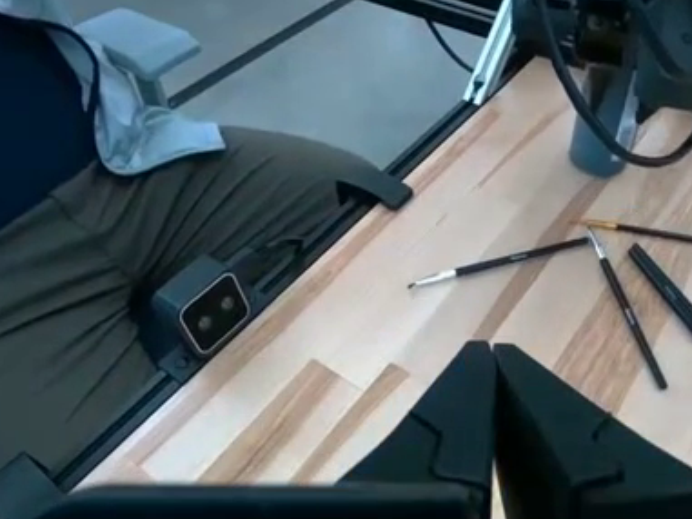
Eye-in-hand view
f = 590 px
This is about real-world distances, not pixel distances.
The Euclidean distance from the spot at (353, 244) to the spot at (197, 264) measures 118 mm.
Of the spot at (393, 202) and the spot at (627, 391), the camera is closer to the spot at (627, 391).
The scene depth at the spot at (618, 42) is 325 mm.
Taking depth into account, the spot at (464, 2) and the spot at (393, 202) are 326 mm apart.
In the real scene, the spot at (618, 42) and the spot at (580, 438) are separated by 326 mm, point to point.
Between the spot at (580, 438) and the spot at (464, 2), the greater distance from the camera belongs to the spot at (464, 2).
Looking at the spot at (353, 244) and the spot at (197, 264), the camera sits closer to the spot at (197, 264).
